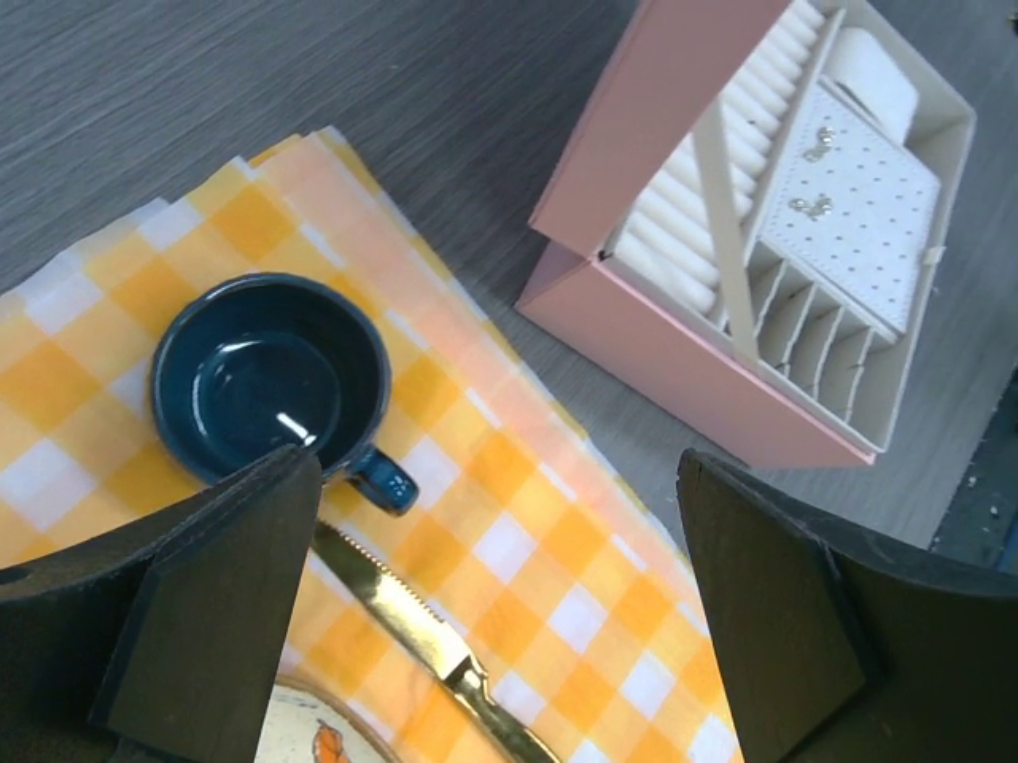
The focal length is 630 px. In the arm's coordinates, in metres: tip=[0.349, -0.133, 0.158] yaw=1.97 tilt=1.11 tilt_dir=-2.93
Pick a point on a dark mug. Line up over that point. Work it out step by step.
Dark mug: pixel (271, 361)
Where the gripper would land: (415, 478)
Error right in the picture ≈ -0.052 m
Error up in the picture ≈ 0.050 m
Picture right, in the arm's axes = (cos(yaw), sin(yaw)) = (cos(1.97), sin(1.97)) = (-0.389, 0.921)
Picture up, in the arm's axes = (-sin(yaw), cos(yaw)) = (-0.921, -0.389)
Move = error right × picture right + error up × picture up = -0.052 × (-0.389, 0.921) + 0.050 × (-0.921, -0.389) = (-0.026, -0.067) m
Goal = tip + move = (0.349, -0.133) + (-0.026, -0.067) = (0.323, -0.200) m
Length of the move = √((-0.026)² + (-0.067)²) = 0.072 m
Lined up before moving (within 0.02 m)? 0.072 ≥ 0.02, so no
